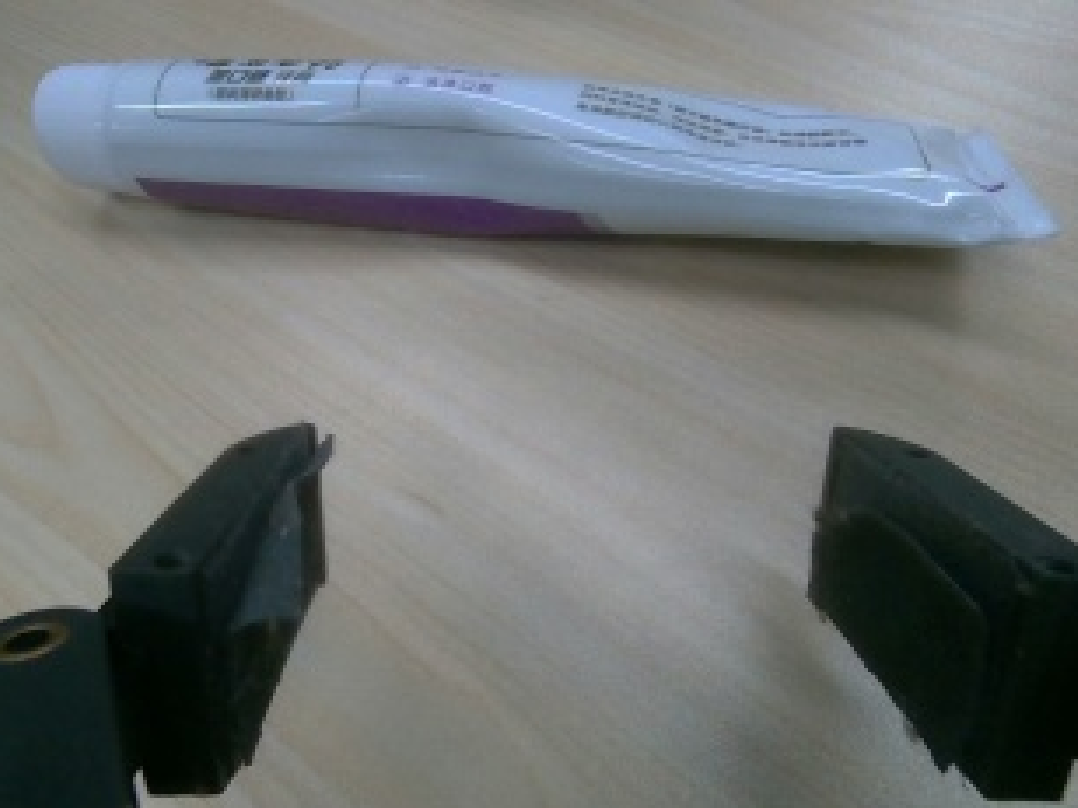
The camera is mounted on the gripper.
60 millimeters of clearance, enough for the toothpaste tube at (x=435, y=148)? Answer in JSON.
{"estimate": true}
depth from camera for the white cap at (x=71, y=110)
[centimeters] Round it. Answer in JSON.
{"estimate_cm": 16}
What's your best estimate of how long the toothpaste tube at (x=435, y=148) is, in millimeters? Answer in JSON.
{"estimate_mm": 200}
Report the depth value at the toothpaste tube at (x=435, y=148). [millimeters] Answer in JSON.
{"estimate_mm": 149}
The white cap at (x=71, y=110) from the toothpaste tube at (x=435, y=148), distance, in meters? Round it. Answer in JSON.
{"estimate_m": 0.08}
